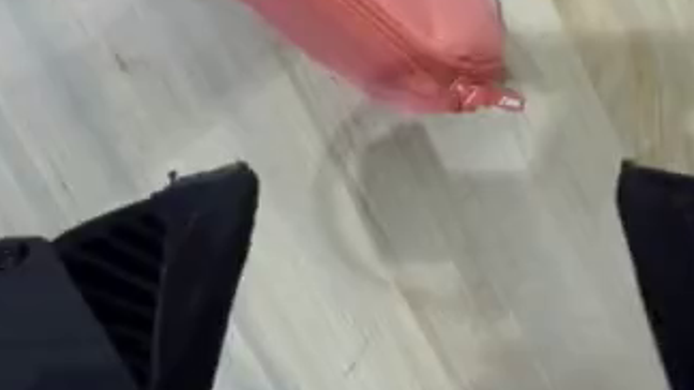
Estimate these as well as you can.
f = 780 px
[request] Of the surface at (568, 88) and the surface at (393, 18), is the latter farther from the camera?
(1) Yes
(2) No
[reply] 2
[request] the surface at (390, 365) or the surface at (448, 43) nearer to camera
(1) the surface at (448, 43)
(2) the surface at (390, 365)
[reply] 1
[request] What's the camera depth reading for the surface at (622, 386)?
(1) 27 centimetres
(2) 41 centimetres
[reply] 2
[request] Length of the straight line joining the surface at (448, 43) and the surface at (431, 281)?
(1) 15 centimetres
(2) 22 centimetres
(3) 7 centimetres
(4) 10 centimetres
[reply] 1
